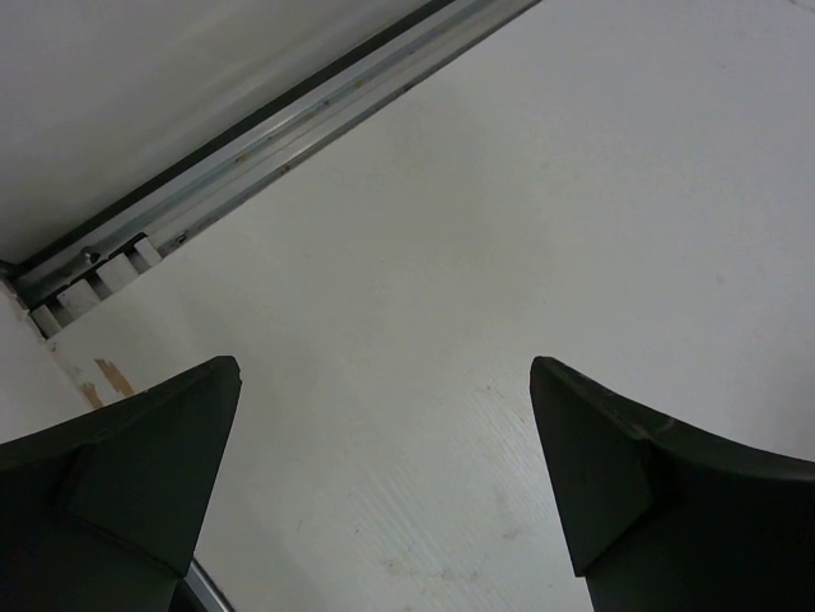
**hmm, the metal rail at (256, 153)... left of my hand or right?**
left

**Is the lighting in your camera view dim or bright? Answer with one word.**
Dim

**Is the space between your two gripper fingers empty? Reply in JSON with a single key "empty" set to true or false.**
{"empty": true}

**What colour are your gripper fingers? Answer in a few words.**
Very dark, nearly black

